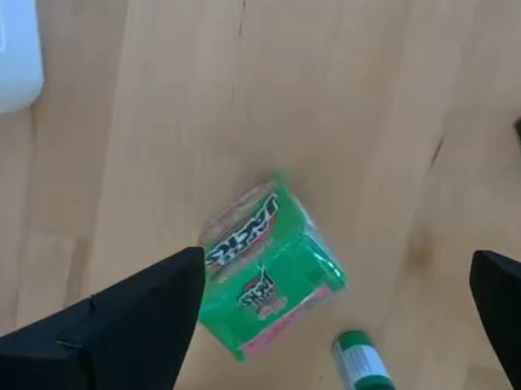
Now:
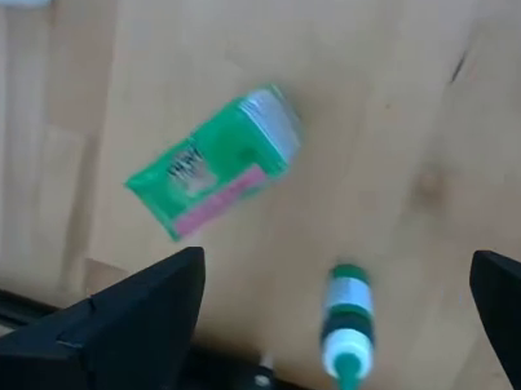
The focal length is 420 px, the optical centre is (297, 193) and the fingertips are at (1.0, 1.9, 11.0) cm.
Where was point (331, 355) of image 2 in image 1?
out of view
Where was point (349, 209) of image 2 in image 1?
[352, 281]
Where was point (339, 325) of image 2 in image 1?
out of view
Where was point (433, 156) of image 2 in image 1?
[420, 227]
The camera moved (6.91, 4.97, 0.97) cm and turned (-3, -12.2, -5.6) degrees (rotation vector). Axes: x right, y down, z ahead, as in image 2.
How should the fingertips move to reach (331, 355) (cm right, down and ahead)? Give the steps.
Same point in image 1: out of view, so can't triangulate
Estimated depth ≈ 24.4 cm
Right of the camera = (x - centre x) × depth / focal length = (331 - 297) × 24.4 / 420 = 2.0 cm
Down from the camera = (y - centre y) × depth / focal length = (355 - 193) × 24.4 / 420 = 9.4 cm
From the fingertips = (right, down, depth) - fingertips = (2.0, 9.4, 24.4) - (1.0, 1.9, 11.0) = (1.0, 7.5, 13.4) cm
Between the fingers? no
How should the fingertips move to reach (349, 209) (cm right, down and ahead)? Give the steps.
Same point in image 1: (352, 281)
Lens distortion: small
With the camera's turn undone = (352, 281) rotated by (3, 12.2, 5.6) degrees = (437, 272)
Parallax in x = 437 - 349 = 88 px
Pixels from centre = 437 - 297 = 140 px
Depth = (focal length × move right - pixels from centre × move ahead) / parallax = (420 × 6.91 - 140 × 0.97) / 88 = (2902.2 - 135.8) / 88 = 2766.4 / 88 = 31.4 cm
Right of the camera = (x - centre x) × depth / focal length = (349 - 297) × 31.4 / 420 = 3.9 cm
Down from the camera = (y - centre y) × depth / focal length = (209 - 193) × 31.4 / 420 = 1.2 cm
From the fingertips = (right, down, depth) - fingertips = (3.9, 1.2, 31.4) - (1.0, 1.9, 11.0) = (2.9, -0.7, 20.4) cm
Between the fingers? no
